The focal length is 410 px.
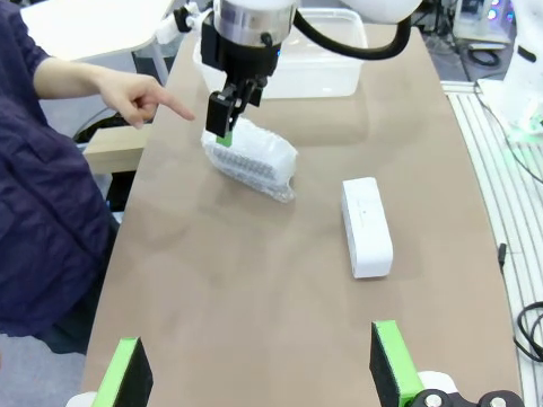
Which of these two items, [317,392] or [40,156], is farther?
[40,156]

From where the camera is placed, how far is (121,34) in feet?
3.447

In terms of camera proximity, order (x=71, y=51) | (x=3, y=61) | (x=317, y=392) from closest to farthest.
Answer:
1. (x=317, y=392)
2. (x=3, y=61)
3. (x=71, y=51)

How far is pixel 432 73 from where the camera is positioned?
82.6 cm

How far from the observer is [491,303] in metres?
0.515

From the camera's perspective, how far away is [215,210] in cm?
64.8

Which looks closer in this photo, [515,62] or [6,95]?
[6,95]

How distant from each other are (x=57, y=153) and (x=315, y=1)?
275.3 centimetres

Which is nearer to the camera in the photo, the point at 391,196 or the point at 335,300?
the point at 335,300

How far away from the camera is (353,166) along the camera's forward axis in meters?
0.681

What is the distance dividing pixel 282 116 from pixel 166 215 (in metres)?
0.290

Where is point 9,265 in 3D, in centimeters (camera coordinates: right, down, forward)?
(-39.5, 9.0, 52.7)

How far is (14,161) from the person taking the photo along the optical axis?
0.514m

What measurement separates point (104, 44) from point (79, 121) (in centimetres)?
138.8

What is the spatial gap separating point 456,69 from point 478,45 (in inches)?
14.56

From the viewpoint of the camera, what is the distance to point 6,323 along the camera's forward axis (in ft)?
1.891

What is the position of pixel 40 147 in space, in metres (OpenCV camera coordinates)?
(-0.359, -0.092, 0.566)

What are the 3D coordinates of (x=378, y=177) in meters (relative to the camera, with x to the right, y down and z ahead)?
(0.177, -0.044, 0.662)

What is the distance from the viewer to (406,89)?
79.5cm

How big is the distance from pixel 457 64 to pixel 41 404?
9.061 ft

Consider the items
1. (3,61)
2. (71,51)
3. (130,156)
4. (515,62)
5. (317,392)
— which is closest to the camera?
(317,392)

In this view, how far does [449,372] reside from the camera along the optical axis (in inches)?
18.31

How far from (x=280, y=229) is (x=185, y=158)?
0.230 m
